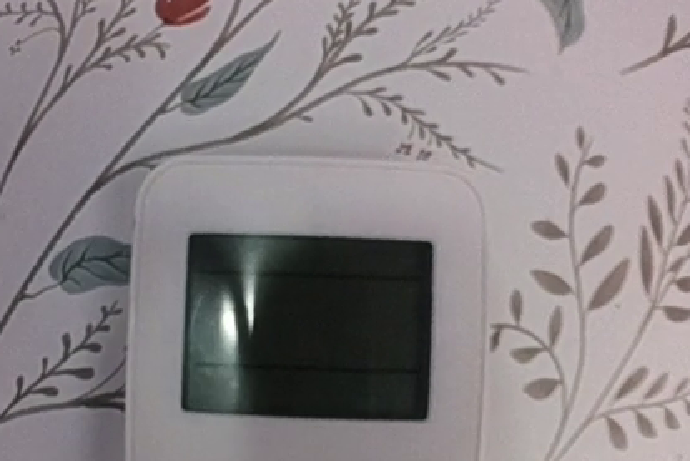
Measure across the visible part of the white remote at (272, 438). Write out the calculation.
Physical size ≈ 5.3 cm
Opposite edges: (127, 438), (479, 438)
Size in the image = 479 - 127 = 352 px
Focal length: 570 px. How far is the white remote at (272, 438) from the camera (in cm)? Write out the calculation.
Depth = focal length * physical size / size in the image = 570 * 5.3 / 352 = 8.6 cm
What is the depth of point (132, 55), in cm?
10.1
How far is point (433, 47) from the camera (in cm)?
9.9
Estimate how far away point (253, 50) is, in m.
0.100
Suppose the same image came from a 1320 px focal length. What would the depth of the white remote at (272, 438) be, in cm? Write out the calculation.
Depth = focal length * physical size / size in the image = 1320 * 5.3 / 352 = 19.9 cm
